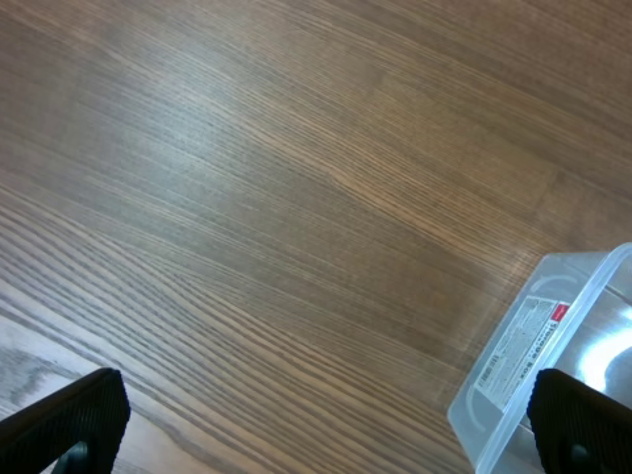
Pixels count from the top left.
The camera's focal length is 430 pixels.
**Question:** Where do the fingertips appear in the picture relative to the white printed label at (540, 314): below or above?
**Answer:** Below.

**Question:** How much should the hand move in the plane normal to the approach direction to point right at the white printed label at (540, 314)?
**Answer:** Right 14.2 centimetres, then down 10.2 centimetres.

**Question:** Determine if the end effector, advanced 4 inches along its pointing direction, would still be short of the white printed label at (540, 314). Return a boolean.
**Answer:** True

